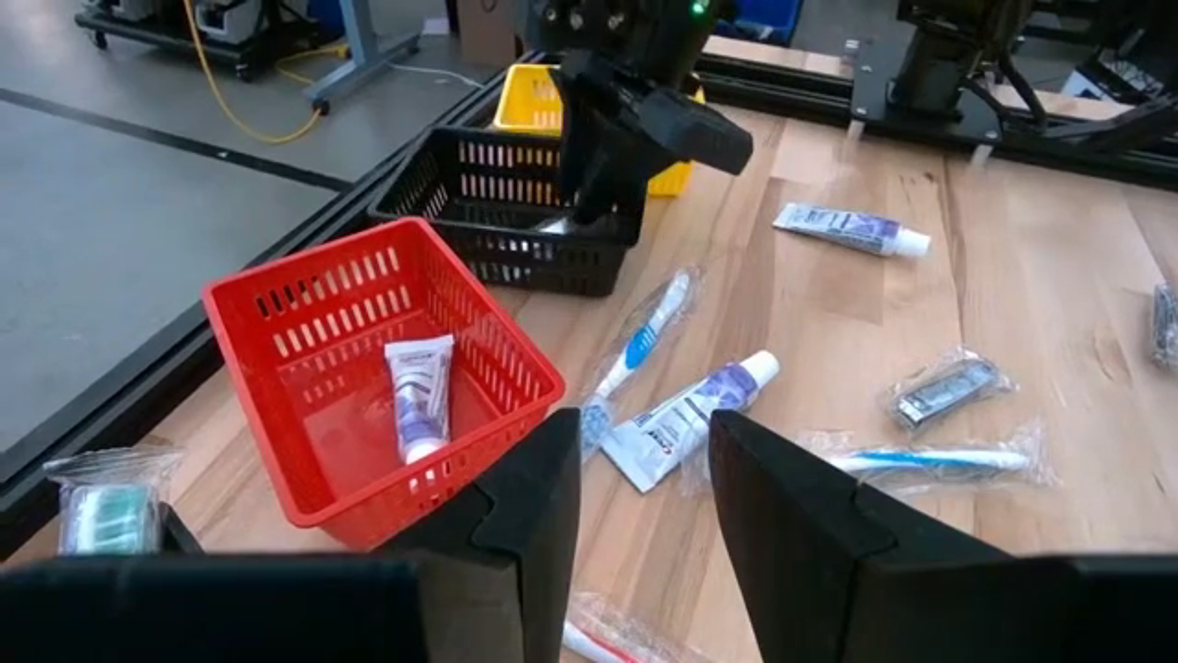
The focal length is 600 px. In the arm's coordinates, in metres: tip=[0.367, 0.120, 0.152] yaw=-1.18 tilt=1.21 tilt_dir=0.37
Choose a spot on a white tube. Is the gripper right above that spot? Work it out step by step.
White tube: pixel (420, 391)
Spot straight below the gripper: below the picture
Error right in the picture ≈ -0.089 m
Error up in the picture ≈ 0.126 m
Picture right, in the arm's axes = (cos(yaw), sin(yaw)) = (cos(-1.18), sin(-1.18)) = (0.381, -0.925)
Picture up, in the arm's axes = (-sin(yaw), cos(yaw)) = (0.925, 0.381)
Move = error right × picture right + error up × picture up = -0.089 × (0.381, -0.925) + 0.126 × (0.925, 0.381) = (0.083, 0.130) m
New position = tip + move = (0.367, 0.120) + (0.083, 0.130) = (0.450, 0.250) m
Length of the move = √(0.083² + 0.130²) = 0.154 m
Lined up (within 0.02 m)? 0.154 ≥ 0.02, so no
